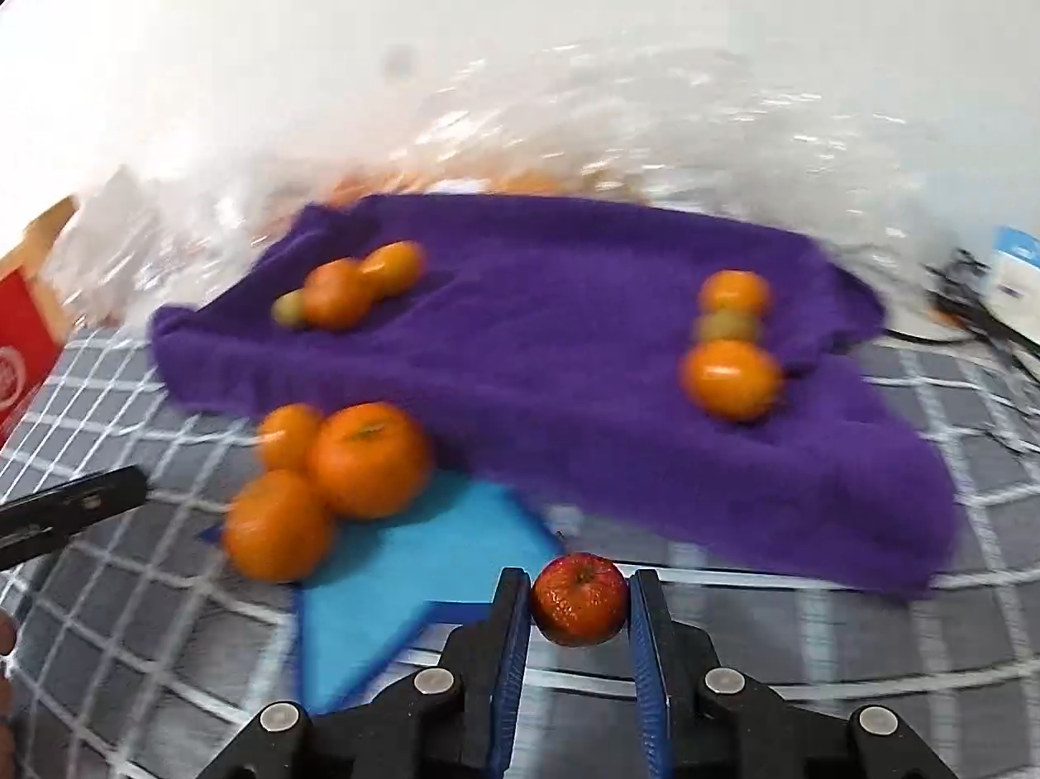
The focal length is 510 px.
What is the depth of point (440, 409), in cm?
17.2
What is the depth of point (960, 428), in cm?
19.6
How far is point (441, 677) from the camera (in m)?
0.08
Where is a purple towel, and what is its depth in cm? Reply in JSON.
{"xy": [538, 345], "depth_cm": 24.2}
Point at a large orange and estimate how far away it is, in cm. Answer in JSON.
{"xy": [369, 453], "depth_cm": 15.9}
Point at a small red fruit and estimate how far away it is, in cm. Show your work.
Location: (579, 591)
Endpoints: (579, 553), (579, 645)
Span in the image = 645 - 553 = 92 px
True span ~ 2.1 cm
Distance = focal length * true span / span in the image = 510 * 2.1 / 92 = 11.6 cm
